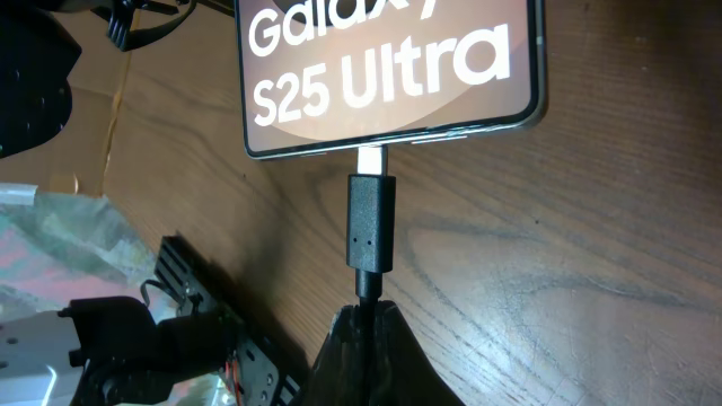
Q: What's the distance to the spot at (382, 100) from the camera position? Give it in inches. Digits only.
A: 3.1
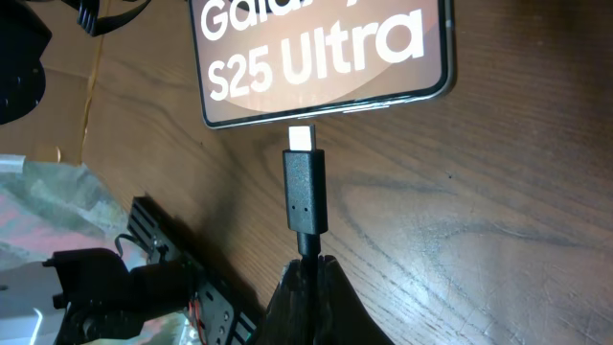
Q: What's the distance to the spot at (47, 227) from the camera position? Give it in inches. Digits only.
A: 32.2
